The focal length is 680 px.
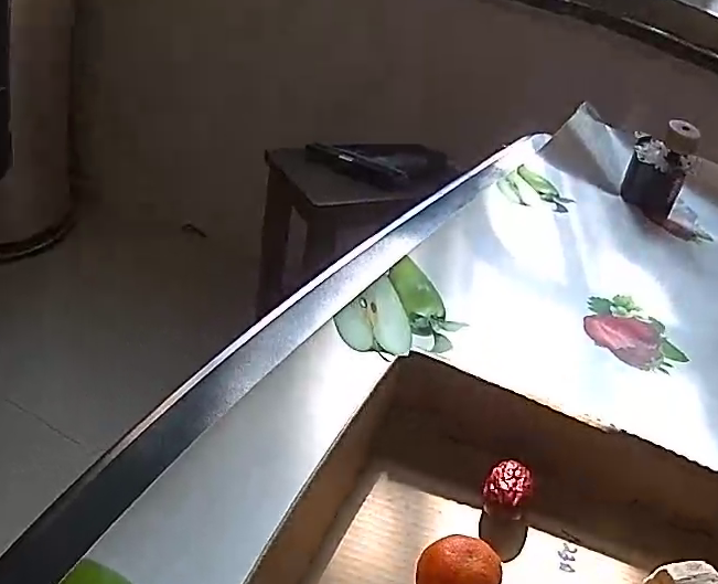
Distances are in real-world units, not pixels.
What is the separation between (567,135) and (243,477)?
0.515 meters

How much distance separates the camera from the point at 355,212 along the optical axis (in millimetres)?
1167

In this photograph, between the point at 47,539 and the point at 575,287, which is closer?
the point at 47,539

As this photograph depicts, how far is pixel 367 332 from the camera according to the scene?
1.158 feet

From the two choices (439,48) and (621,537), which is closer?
(621,537)

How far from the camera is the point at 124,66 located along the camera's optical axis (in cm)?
172.8

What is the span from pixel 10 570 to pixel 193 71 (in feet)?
5.269

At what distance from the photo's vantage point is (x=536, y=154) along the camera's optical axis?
636mm

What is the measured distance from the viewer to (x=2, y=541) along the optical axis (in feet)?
3.333

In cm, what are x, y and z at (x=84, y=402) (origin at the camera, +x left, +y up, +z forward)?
(57.6, -19.6, 132.1)

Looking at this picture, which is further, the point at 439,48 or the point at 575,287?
the point at 439,48

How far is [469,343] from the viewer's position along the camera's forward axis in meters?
0.388

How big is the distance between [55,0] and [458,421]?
1.701 meters

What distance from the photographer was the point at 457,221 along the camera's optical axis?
46.5cm

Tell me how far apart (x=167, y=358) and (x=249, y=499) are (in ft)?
4.151

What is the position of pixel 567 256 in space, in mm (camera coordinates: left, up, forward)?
(-158, 31, 506)

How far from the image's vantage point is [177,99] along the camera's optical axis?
1.709 m
